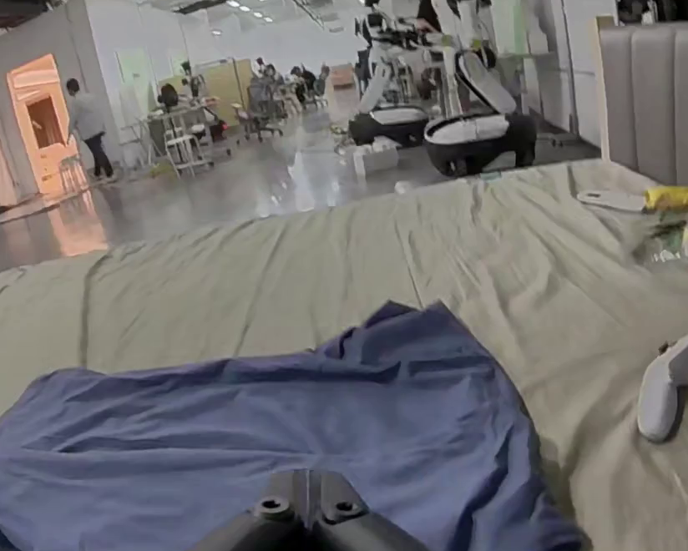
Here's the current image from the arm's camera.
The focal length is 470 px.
Query: Which is nearer to us in this shot, the shirt at (x=243, y=454) or the point at (x=502, y=273)?
Result: The shirt at (x=243, y=454)
Query: Which is nearer to us in this shot, the point at (x=11, y=295) or the point at (x=434, y=179)?
Result: The point at (x=11, y=295)
Query: Which is nearer to us in this shot, the point at (x=211, y=173) or the point at (x=290, y=56)?
Result: The point at (x=211, y=173)
